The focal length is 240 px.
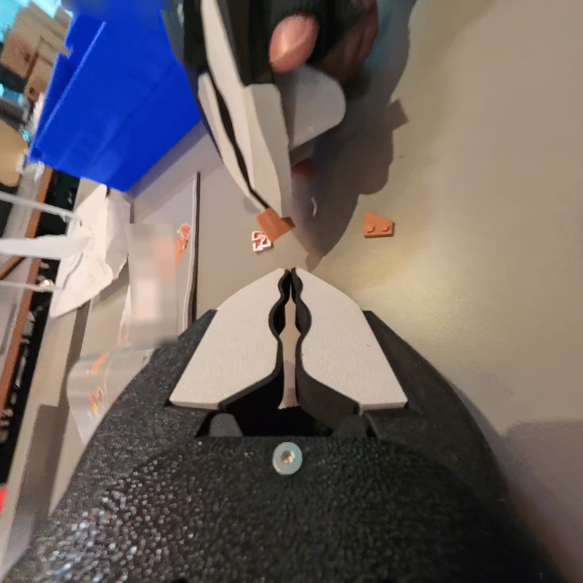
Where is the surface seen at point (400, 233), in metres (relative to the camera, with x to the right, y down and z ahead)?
(0.060, -0.032, 0.135)

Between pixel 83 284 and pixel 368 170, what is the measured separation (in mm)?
399

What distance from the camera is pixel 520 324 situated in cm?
10.0

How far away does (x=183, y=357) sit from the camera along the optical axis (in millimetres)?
75

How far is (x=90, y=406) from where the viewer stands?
0.693ft

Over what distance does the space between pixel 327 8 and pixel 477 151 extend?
9.5cm

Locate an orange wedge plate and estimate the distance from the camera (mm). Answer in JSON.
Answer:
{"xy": [378, 224], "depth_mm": 139}

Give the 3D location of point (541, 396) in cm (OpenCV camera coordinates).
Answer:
(9.5, 4.0, 9.3)

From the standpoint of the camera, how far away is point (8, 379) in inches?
43.40

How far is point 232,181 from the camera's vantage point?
9.08 inches

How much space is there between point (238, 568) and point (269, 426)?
0.407 ft

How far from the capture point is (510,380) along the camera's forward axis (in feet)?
0.32

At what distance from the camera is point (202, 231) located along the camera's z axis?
0.790 ft

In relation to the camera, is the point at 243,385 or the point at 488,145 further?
the point at 488,145

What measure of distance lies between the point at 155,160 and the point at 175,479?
0.39 meters

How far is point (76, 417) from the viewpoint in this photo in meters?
0.23

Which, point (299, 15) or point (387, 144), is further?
point (387, 144)

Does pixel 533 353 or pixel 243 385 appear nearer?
pixel 243 385

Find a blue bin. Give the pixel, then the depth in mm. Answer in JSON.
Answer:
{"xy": [110, 104], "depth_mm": 253}
